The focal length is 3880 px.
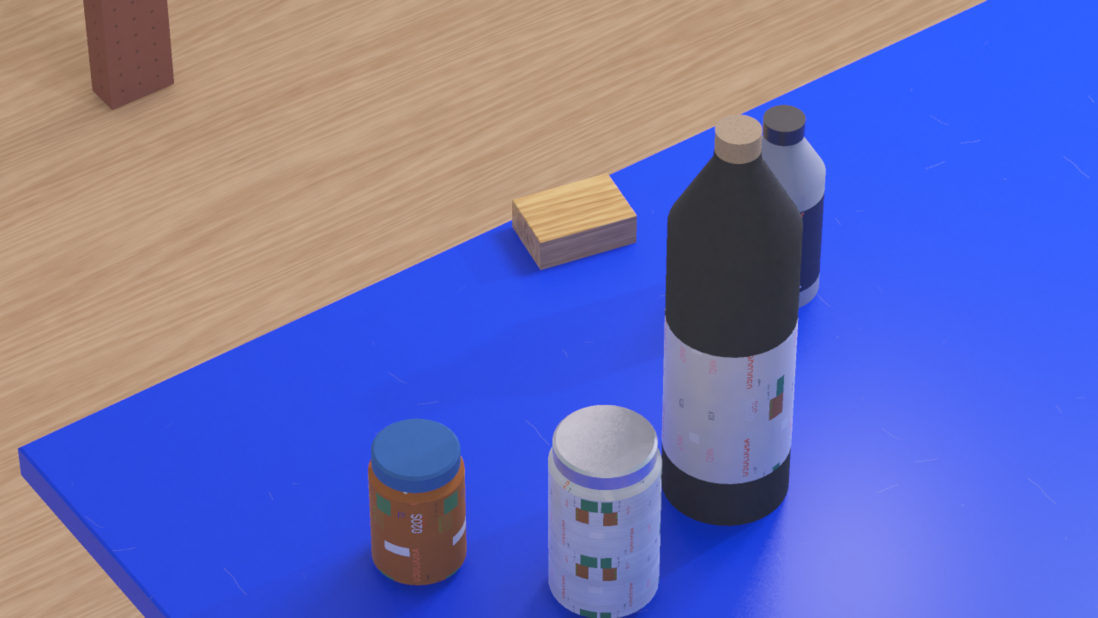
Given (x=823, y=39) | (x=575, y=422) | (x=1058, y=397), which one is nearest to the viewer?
(x=575, y=422)

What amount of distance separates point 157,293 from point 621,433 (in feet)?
4.500

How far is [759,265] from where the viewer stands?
8.137 ft

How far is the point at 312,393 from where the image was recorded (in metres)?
2.732

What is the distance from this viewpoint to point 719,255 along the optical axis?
2.478 m

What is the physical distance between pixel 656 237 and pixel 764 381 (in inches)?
12.86

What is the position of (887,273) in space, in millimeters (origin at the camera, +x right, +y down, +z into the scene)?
(246, -26, 2826)

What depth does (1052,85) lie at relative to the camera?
117.64 inches

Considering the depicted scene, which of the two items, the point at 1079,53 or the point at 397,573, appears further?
the point at 1079,53

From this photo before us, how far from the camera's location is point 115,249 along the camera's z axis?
3.853 meters

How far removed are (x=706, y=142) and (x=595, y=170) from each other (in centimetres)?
100.8

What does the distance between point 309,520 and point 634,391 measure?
10.11 inches

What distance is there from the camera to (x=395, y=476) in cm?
252.5

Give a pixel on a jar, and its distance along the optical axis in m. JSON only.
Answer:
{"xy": [417, 502], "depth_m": 2.533}

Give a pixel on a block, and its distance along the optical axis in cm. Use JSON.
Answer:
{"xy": [574, 221], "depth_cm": 282.9}

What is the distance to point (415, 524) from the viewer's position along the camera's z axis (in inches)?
100.24

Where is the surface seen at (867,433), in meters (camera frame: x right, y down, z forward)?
(0.222, 0.086, 2.701)

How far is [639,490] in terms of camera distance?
249.4 cm
